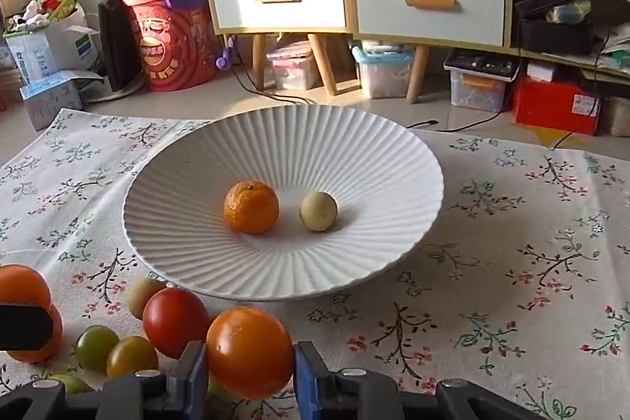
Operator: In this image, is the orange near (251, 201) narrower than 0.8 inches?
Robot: no
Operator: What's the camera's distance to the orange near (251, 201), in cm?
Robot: 30 centimetres
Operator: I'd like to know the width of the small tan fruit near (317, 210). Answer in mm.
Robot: 24 millimetres
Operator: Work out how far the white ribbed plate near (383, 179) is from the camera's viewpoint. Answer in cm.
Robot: 30 centimetres
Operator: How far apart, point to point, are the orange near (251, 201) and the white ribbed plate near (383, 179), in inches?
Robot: 4 inches
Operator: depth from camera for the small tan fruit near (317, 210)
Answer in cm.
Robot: 29 centimetres
